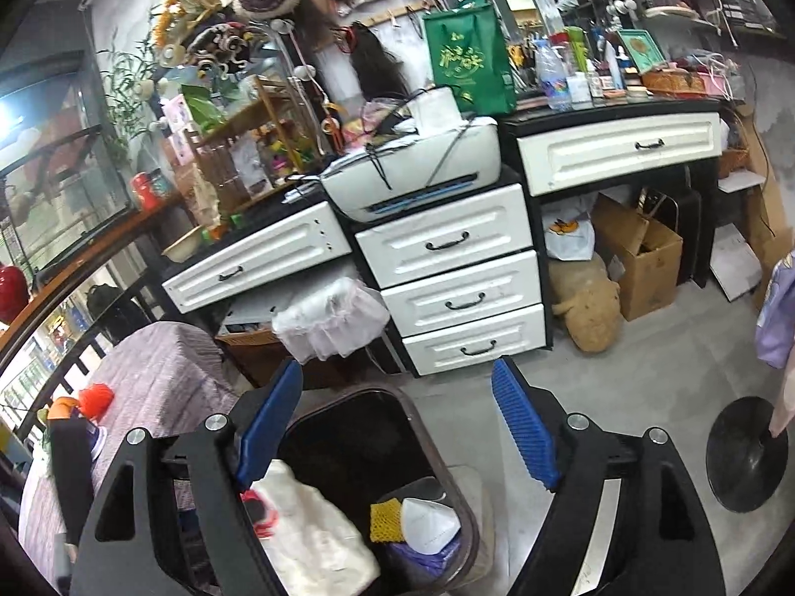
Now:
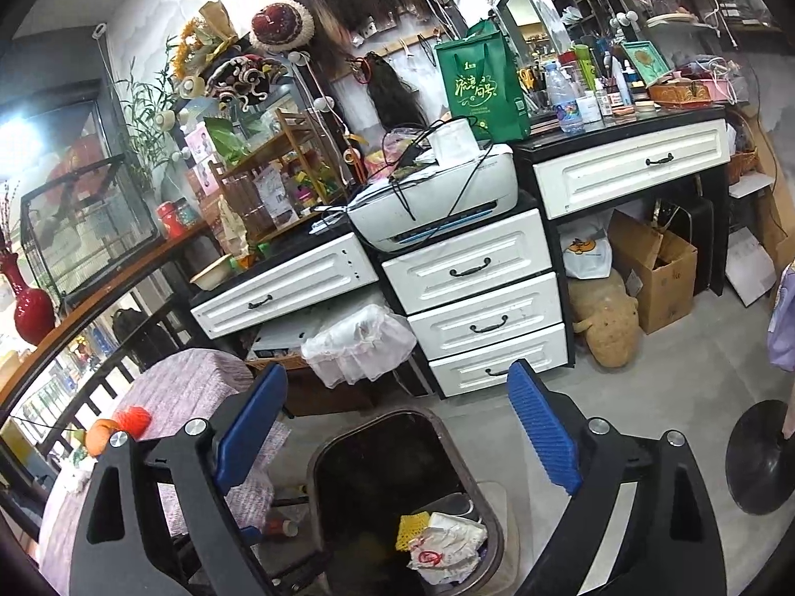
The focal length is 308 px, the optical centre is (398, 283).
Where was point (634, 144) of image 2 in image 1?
[624, 127]
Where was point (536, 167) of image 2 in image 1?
[520, 141]
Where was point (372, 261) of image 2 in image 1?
[345, 232]
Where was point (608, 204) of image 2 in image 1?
[593, 185]
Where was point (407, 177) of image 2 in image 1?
[384, 145]
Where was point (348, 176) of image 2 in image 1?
[326, 146]
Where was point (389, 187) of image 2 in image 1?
[365, 155]
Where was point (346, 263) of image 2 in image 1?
[318, 233]
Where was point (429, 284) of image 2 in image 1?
[404, 257]
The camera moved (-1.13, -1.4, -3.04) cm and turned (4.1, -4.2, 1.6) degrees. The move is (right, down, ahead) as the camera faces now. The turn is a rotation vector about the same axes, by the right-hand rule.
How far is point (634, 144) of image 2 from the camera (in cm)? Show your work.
In image 1: (624, 127)
Lens distortion: too large to triangulate
Estimated depth ≈ 55.7 cm
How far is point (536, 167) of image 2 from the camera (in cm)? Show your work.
In image 1: (520, 141)
Lens distortion: too large to triangulate
Estimated depth ≈ 64.1 cm
